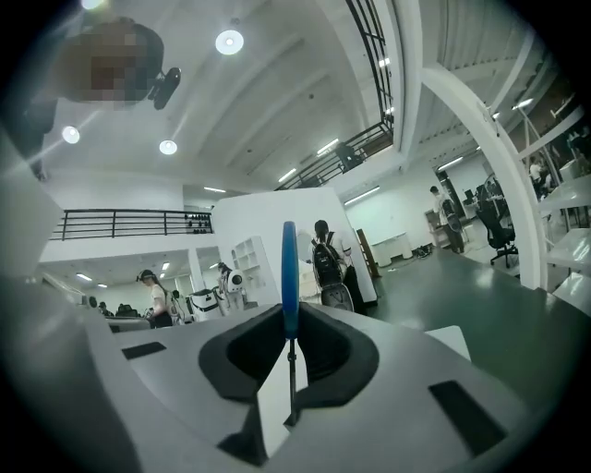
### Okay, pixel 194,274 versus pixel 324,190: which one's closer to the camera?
pixel 324,190

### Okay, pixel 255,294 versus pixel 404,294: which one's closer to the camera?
pixel 404,294

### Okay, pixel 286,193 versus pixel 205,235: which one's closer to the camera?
pixel 286,193

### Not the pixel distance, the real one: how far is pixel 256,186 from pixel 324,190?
5.61 m

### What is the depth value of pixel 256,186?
6.98 m

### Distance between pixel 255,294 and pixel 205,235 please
2.65 m

